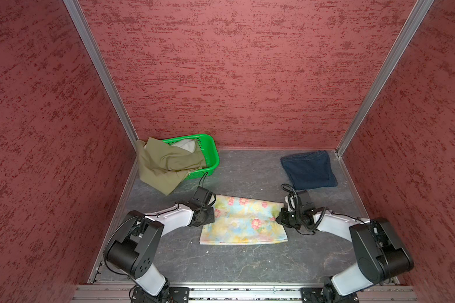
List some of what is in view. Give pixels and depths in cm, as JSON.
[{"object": "blue denim skirt", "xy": [305, 170], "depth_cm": 112.4}, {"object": "olive green skirt", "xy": [163, 166], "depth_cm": 114.1}, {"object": "aluminium front rail", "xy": [205, 298], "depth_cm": 76.6}]
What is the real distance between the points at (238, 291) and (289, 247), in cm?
27.3
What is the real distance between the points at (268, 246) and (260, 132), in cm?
61.1
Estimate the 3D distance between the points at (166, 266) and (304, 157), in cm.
86.8
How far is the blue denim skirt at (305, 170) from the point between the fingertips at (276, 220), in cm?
34.1
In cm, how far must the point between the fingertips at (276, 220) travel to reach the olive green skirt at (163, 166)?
65.2
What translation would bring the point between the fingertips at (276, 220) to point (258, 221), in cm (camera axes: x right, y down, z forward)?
-8.7, 0.2, -1.8
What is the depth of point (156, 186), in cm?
98.3
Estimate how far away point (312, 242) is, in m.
0.897
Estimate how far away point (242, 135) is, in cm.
119.3
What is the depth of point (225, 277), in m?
0.802
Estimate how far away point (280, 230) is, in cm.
89.3
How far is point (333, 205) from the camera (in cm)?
101.6
